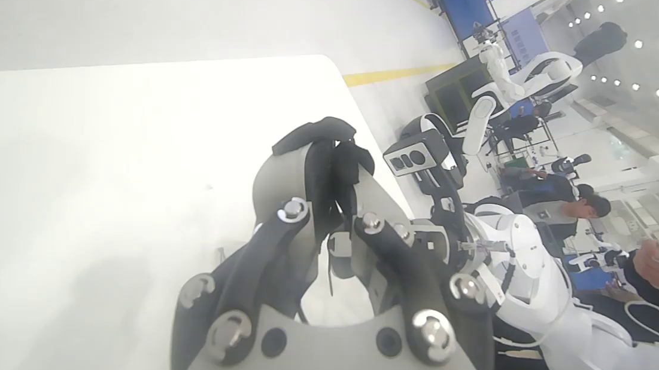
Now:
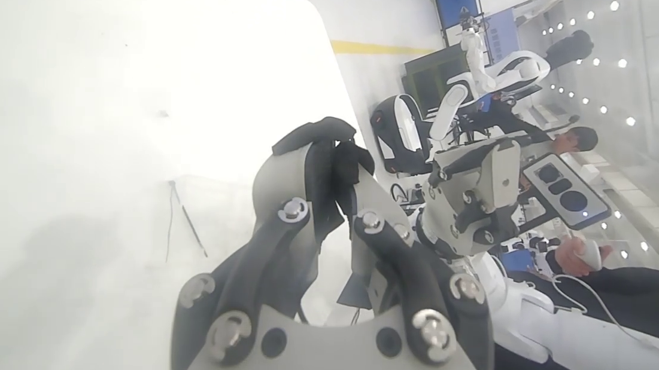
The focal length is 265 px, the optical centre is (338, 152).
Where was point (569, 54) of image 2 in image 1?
[601, 48]
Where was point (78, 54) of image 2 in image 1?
[141, 154]
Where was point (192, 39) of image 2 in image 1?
[227, 117]
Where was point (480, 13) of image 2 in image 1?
[496, 19]
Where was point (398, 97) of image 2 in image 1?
[424, 117]
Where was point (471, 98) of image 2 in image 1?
[501, 108]
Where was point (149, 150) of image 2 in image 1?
[200, 224]
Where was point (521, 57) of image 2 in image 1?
[547, 59]
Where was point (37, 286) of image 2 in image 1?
[121, 361]
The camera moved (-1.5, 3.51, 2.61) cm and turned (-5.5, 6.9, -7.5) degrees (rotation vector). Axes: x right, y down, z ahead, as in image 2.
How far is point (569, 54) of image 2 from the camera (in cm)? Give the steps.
Same point in image 1: (601, 48)
Lens distortion: small
With the camera's turn undone = (601, 48) rotated by (5.5, -6.9, 7.5) degrees = (563, 62)
Disparity in y = 62 - 54 = 8 px, too small to triangulate
Estimated depth ≈ 168.4 cm
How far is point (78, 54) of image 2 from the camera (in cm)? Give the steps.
Same point in image 1: (141, 154)
Lens distortion: small
With the camera's turn undone = (141, 154) rotated by (5.5, -6.9, 7.5) degrees = (88, 96)
Disparity in y = 96 - 54 = 42 px
Pixels from centre = 96 - 152 = -56 px
Depth = (focal length × move down - pixels from centre × move ahead) / disparity = (265 × 3.51 - (-56) × 2.61) / 42 = (930.15 - (-146.16)) / 42 = 1076.31 / 42 = 25.6 cm
